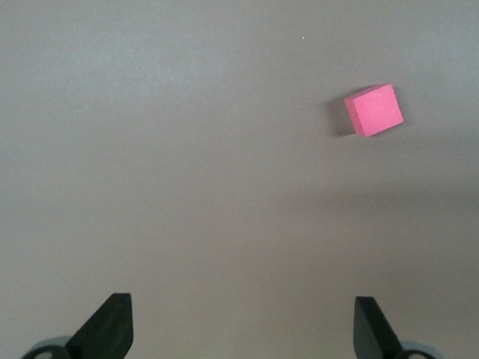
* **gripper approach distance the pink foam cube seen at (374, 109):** 39.0 cm
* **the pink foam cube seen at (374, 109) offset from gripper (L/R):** 16.3 cm to the right
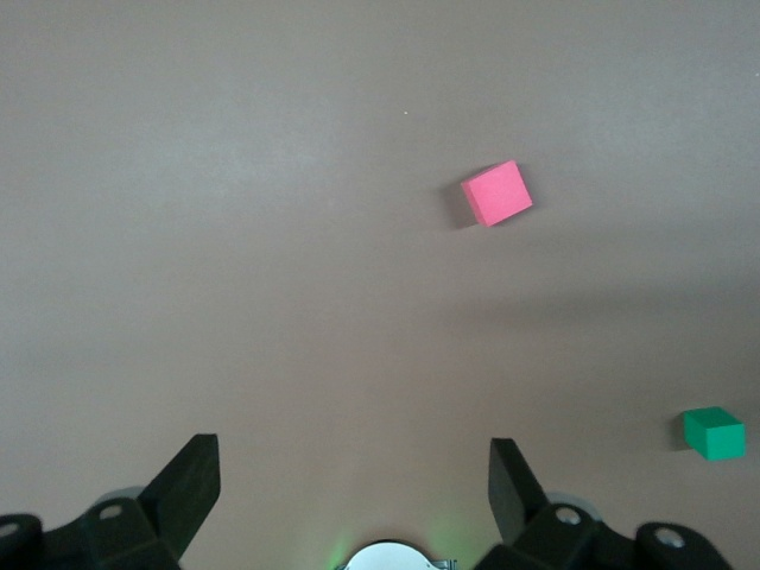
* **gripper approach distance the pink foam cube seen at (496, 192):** 39.2 cm
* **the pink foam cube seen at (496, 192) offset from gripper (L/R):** 14.3 cm to the right
